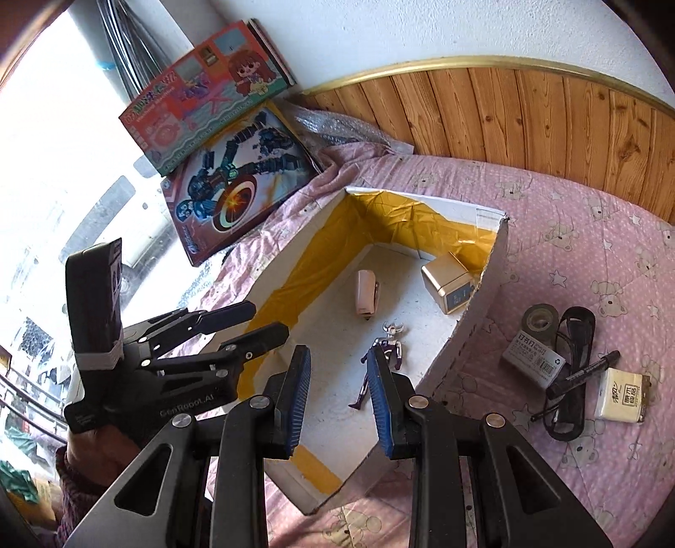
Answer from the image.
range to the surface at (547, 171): 351 mm
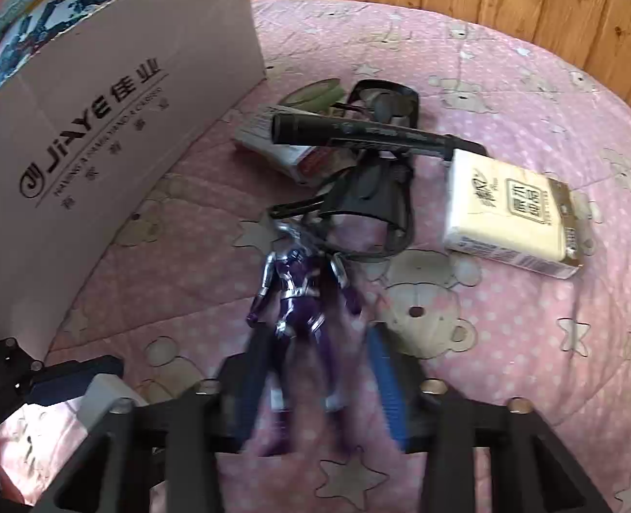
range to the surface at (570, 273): 111 mm
